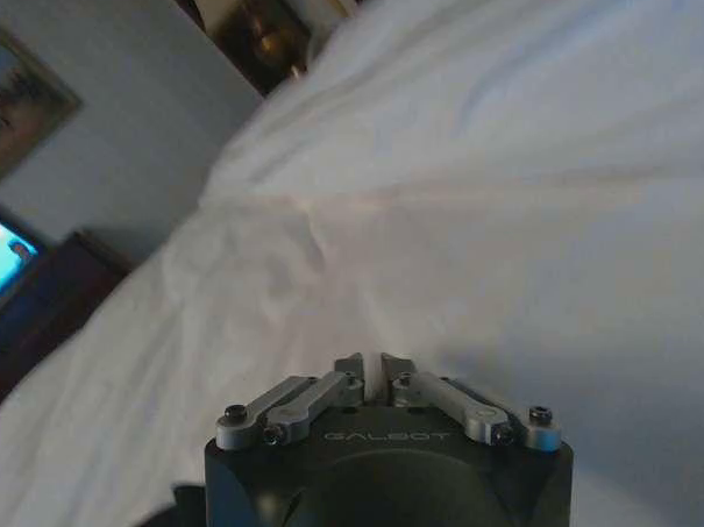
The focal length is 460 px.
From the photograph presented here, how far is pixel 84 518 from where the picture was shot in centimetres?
40.1

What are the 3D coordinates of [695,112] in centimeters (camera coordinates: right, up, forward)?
(14.7, 6.5, 19.5)

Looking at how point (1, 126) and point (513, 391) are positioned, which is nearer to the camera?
point (513, 391)

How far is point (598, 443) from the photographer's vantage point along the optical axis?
0.529 ft

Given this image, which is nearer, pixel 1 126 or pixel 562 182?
pixel 562 182

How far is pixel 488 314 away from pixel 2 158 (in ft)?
10.94

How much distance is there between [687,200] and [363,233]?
0.809ft

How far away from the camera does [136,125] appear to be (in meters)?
2.98

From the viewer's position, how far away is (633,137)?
21.9 centimetres

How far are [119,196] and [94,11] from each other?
45.13 inches

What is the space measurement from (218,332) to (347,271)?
0.20 m

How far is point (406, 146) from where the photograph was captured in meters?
0.39

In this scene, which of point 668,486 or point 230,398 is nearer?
point 668,486

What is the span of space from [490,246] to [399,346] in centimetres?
7.9

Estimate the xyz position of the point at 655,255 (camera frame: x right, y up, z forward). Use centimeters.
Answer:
(12.7, 0.3, 19.1)

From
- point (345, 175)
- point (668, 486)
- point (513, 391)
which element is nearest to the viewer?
point (668, 486)

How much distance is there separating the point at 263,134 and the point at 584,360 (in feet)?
2.27

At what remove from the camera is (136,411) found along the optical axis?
49.1cm

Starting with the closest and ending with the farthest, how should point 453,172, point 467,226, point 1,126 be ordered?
1. point 467,226
2. point 453,172
3. point 1,126

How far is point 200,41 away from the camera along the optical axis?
309.1 cm

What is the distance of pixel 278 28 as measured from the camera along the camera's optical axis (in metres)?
2.04

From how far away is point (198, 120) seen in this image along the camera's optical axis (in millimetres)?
3142

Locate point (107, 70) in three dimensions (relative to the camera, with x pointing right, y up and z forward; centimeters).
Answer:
(-155.7, 123.3, 287.7)
